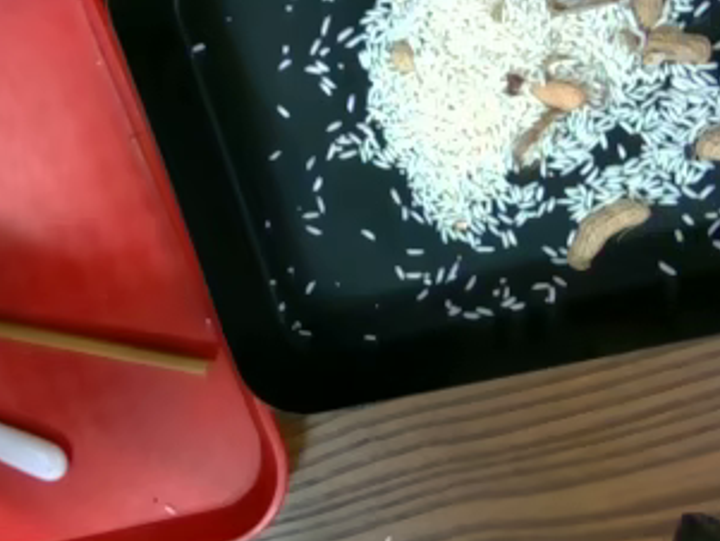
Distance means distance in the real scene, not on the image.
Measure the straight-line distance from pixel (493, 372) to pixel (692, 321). They're about 71 mm apart.
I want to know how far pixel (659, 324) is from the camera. It's roughly 289 mm from the lens.
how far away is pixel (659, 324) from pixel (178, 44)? About 208 mm, straight-line.
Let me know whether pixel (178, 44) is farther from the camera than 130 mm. Yes
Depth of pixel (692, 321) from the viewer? 283 mm, roughly.
